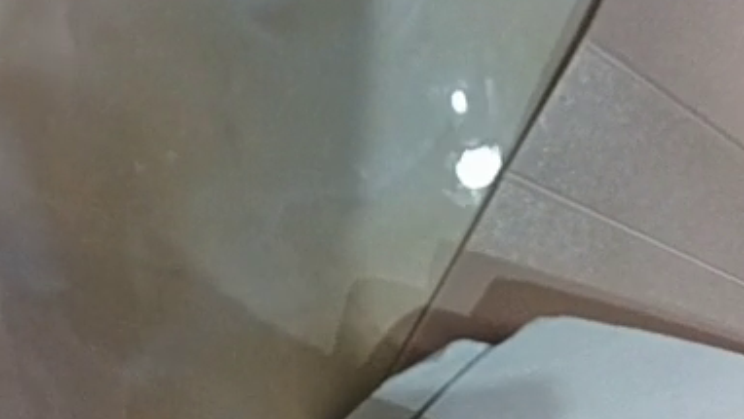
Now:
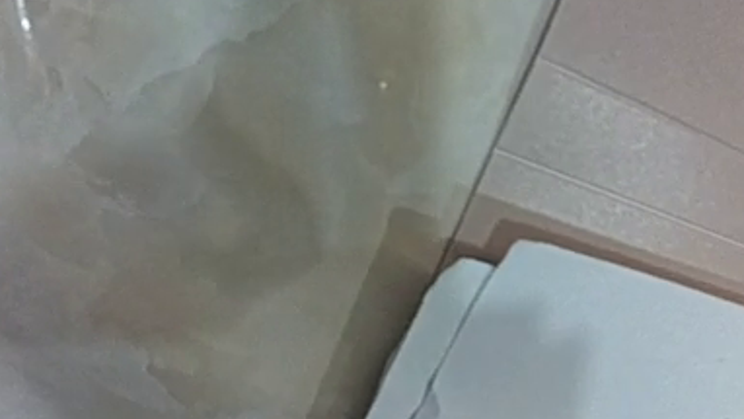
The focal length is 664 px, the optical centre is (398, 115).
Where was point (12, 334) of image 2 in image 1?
out of view
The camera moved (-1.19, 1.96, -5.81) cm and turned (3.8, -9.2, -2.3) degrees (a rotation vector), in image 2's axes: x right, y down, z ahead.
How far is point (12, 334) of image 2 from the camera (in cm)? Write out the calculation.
Same point in image 1: out of view, so can't triangulate
Depth ≈ 12.8 cm
